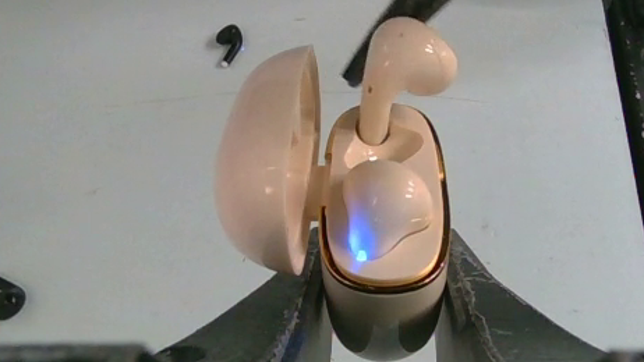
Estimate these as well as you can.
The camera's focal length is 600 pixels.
How far off are the gripper fingertips from the cream earbud near column 410, row 54, in mm? Roughly is fine.
Answer: approximately 51 millimetres
